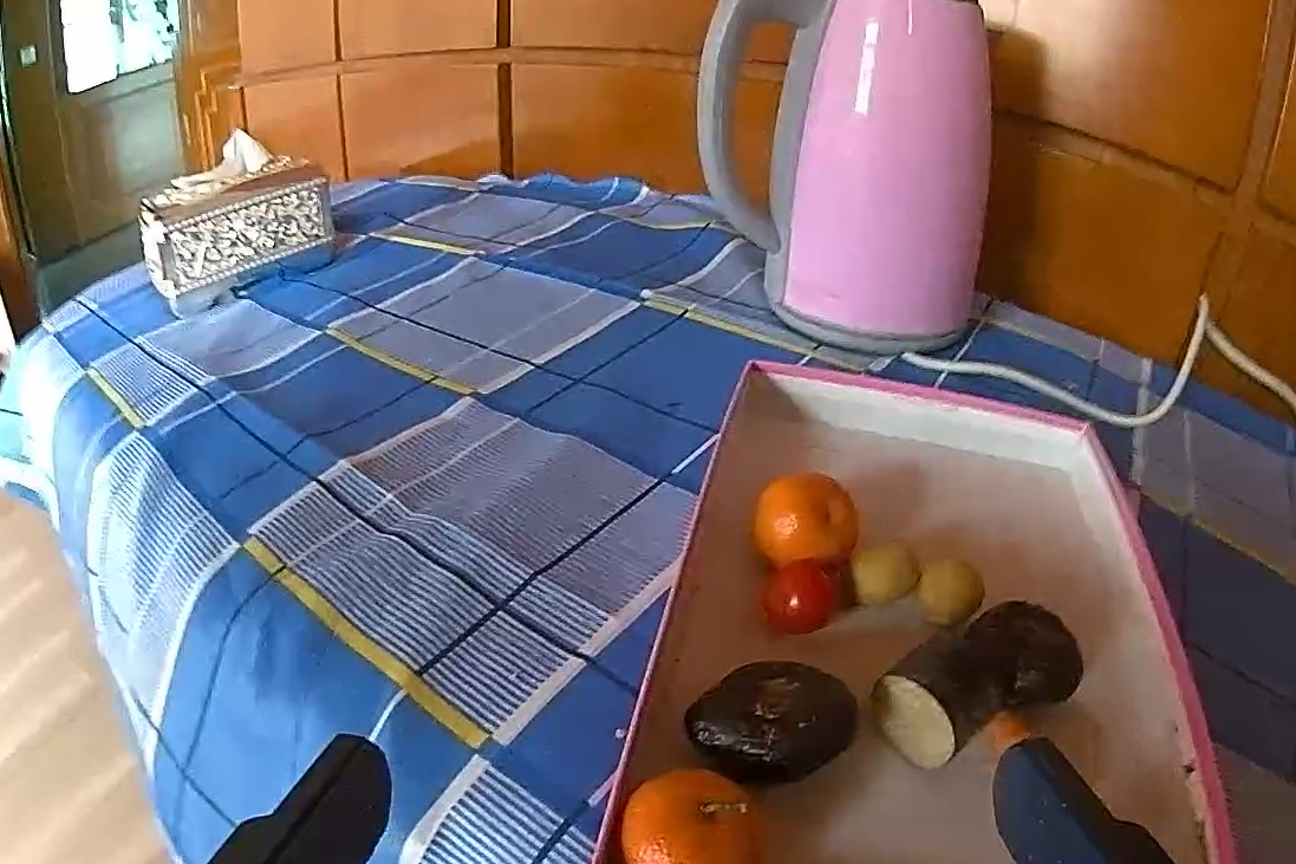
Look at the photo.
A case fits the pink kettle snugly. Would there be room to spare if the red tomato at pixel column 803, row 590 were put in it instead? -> yes
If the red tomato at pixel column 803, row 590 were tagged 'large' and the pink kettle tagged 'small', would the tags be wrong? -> yes
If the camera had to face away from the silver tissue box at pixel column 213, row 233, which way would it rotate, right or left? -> right
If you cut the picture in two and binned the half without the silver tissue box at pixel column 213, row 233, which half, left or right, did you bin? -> right
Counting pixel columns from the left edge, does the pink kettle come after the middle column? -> yes
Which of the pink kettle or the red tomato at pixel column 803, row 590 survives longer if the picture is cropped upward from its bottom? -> the pink kettle
